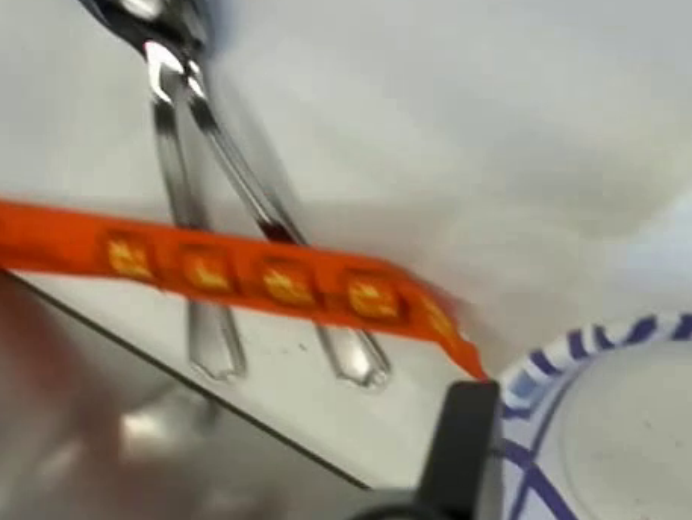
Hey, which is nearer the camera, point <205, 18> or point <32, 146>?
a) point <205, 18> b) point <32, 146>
a
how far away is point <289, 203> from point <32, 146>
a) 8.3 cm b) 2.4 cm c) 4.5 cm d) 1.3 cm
a
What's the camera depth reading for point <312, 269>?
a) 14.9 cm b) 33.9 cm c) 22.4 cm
b
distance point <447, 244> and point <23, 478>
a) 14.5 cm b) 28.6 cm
a
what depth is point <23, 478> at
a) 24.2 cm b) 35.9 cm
b
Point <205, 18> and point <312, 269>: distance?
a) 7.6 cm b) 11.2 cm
a
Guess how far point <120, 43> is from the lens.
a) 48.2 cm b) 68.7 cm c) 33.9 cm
c
